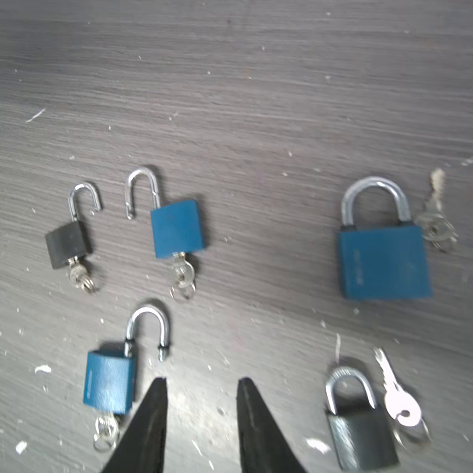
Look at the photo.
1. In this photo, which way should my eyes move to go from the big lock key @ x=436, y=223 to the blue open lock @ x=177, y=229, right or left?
left
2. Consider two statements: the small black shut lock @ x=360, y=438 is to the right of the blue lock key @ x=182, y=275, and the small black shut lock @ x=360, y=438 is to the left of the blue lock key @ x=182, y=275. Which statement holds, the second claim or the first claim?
the first claim
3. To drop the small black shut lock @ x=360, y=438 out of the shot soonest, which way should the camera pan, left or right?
left
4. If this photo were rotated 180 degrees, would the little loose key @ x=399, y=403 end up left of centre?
yes
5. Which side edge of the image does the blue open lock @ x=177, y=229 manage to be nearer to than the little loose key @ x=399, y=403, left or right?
left
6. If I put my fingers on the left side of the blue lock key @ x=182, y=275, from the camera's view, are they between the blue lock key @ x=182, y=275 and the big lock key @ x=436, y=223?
no
